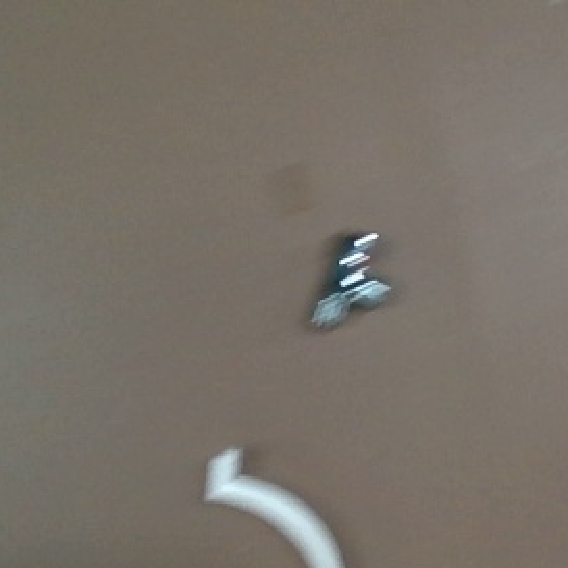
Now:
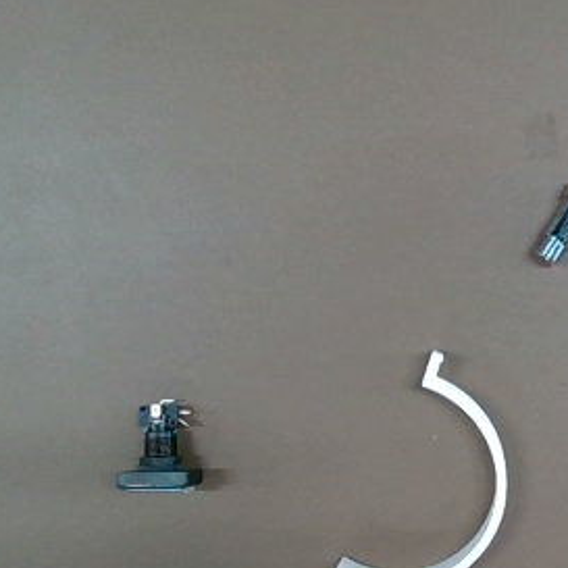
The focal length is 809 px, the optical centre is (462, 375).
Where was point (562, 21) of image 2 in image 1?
[288, 63]
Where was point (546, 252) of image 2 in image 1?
[326, 315]
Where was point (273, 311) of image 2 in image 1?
[22, 446]
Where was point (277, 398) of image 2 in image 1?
[49, 546]
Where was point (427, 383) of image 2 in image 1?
[221, 490]
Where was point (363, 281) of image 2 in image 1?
[123, 390]
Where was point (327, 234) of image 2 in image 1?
[69, 344]
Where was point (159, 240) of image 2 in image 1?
out of view
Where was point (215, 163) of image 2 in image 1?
out of view
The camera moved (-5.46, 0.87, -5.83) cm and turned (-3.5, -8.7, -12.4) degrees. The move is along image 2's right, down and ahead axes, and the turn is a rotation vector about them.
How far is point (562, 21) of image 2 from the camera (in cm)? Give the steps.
Match in image 1: (288, 63)
Lens distortion: small
Without the rotation = (288, 63) rotated by (3.5, 8.7, 12.4) degrees = (486, -7)
Parallax in x = 486 - 562 = -76 px
Pixels from centre = 486 - 462 = 24 px
Depth = (focal length * move right - pixels from centre * move ahead) / parallax = (809 * (-5.46) - 24 * (-5.83)) / (-76) = (-4417.14 - (-139.92)) / (-76) = -4277.22 / (-76) = 56.3 cm
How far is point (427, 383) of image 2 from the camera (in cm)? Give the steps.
Match in image 1: (221, 490)
Lens distortion: small
Without the rotation = (221, 490) rotated by (3.5, 8.7, 12.4) degrees = (337, 398)
Parallax in x = 337 - 427 = -90 px
Pixels from centre = 337 - 462 = -125 px
Depth = (focal length * move right - pixels from centre * move ahead) / parallax = (809 * (-5.46) - (-125) * (-5.83)) / (-90) = (-4417.14 - 728.75) / (-90) = -5145.89 / (-90) = 57.2 cm
